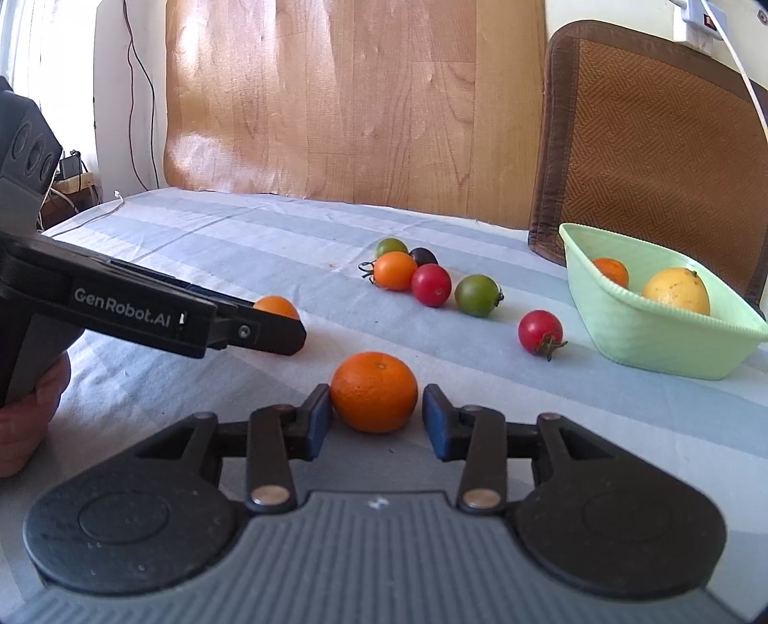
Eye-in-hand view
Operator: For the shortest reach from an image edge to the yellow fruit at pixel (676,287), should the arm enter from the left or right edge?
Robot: right
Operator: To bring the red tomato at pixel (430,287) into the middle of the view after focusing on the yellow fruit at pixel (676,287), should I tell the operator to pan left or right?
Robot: left
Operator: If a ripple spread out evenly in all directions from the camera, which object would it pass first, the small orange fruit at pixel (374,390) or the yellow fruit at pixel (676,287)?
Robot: the small orange fruit
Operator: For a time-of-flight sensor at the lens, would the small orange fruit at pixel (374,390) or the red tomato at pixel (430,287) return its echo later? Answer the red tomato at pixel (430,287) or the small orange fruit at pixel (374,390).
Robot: the red tomato
